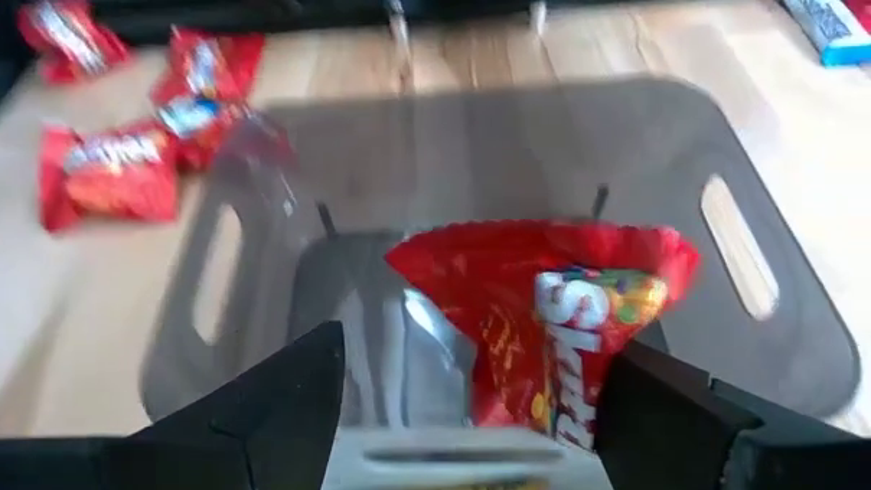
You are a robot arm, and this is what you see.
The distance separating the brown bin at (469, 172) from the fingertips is 13 centimetres.
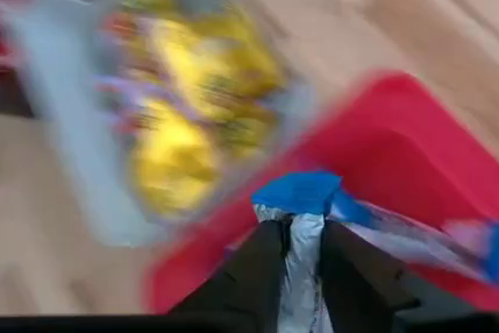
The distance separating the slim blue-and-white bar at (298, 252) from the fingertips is 1 centimetre.
